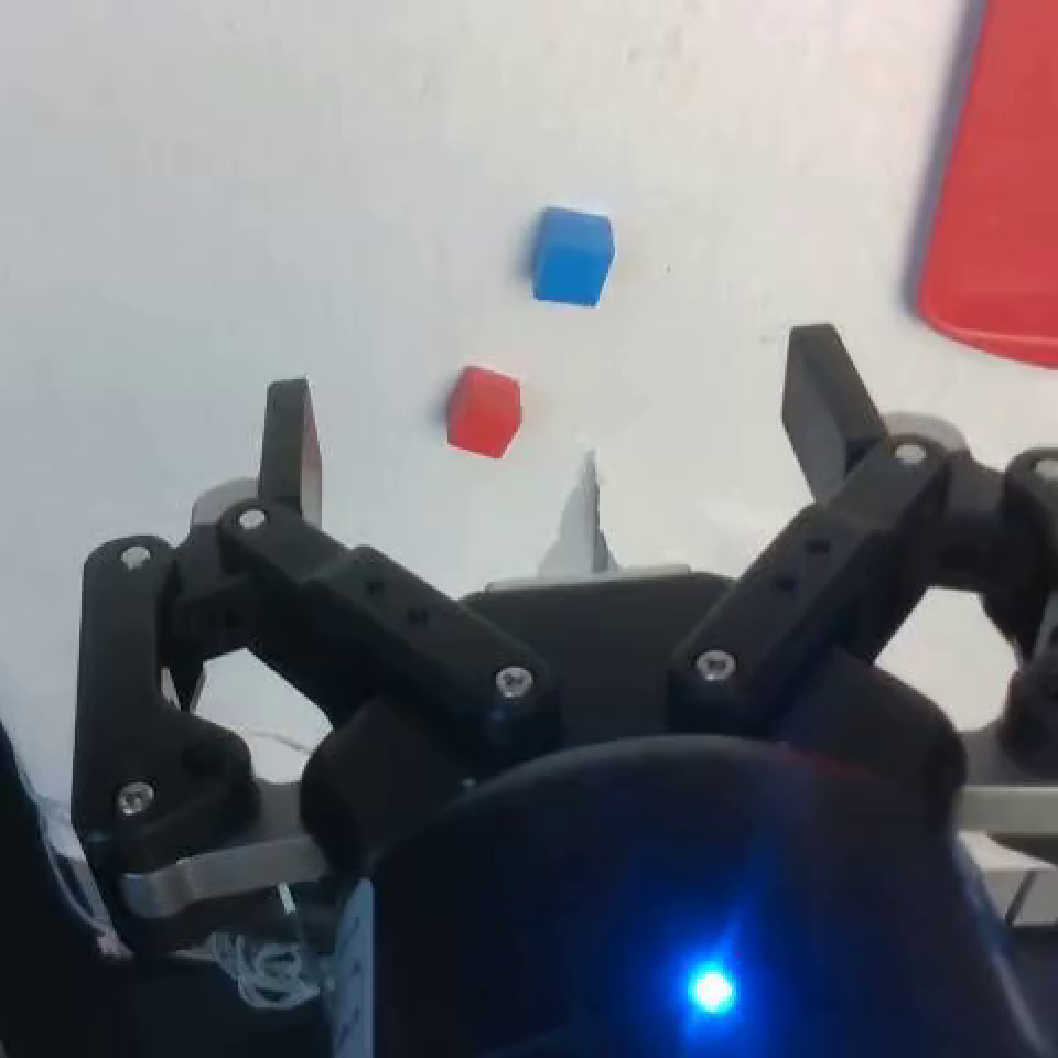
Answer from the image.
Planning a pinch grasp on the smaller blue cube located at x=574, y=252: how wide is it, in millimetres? 36
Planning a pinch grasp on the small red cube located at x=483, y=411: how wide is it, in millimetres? 36
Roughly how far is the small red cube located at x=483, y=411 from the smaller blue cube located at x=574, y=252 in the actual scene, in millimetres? 93
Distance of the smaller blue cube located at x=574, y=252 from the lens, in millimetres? 577
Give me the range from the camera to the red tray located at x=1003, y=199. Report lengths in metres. 0.573
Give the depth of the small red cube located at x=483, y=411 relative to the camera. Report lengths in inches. 25.1
